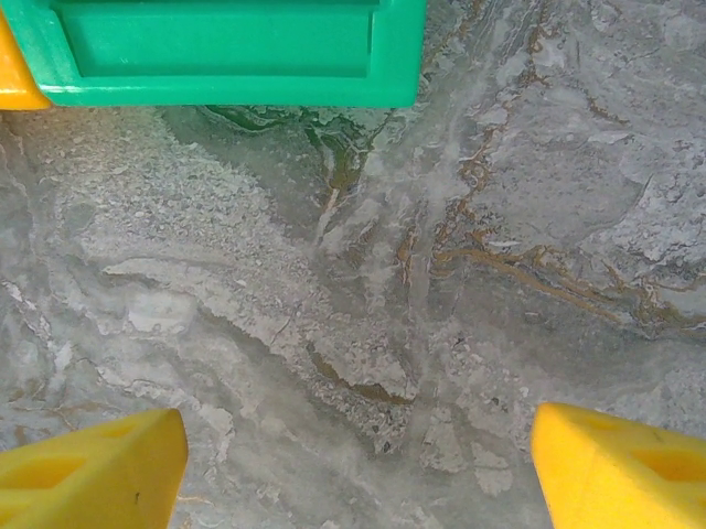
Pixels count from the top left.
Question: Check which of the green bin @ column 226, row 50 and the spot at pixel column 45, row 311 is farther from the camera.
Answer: The spot at pixel column 45, row 311

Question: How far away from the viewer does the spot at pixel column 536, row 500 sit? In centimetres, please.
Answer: Approx. 13.5 centimetres

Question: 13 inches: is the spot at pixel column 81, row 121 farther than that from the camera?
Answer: No

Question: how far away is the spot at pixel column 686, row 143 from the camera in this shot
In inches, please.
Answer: Approx. 6.2 inches

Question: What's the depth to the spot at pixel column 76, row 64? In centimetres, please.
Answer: Approx. 13.0 centimetres

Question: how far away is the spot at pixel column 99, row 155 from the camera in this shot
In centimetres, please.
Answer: Approx. 16.7 centimetres

